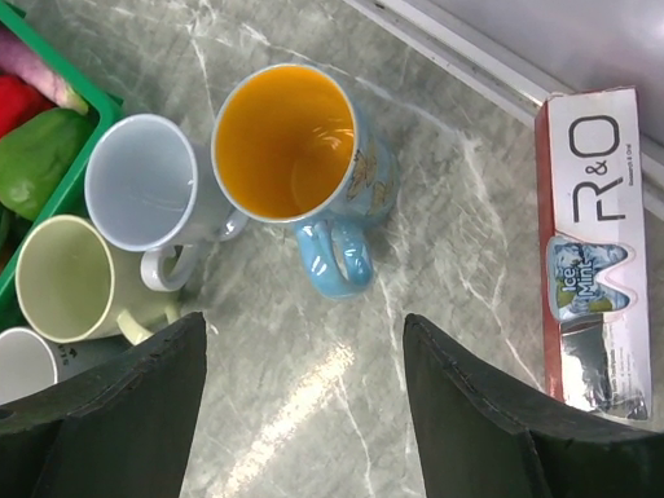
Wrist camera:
Quick one: depth of the spot at pixel (74, 135)?
Approximately 0.393 m.
For the log: distance between the spot at pixel (96, 289) and the spot at pixel (207, 480)?
Approximately 0.177 m.
depth of the spot at pixel (207, 480)
Approximately 0.399 m.
What distance is there between the spot at pixel (250, 268) and the spot at pixel (286, 396)?
Approximately 0.102 m.
